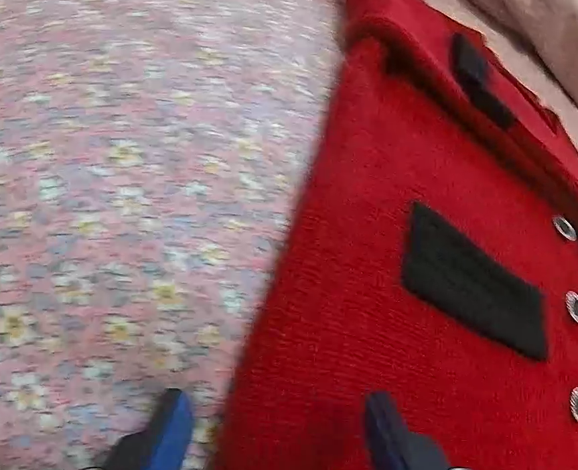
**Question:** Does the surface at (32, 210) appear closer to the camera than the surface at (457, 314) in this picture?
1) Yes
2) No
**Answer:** 1

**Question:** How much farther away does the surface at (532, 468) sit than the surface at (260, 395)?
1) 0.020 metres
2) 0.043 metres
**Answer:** 2

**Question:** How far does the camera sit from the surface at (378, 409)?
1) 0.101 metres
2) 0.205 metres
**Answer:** 1

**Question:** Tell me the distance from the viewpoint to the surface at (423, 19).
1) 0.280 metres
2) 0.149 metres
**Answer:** 1

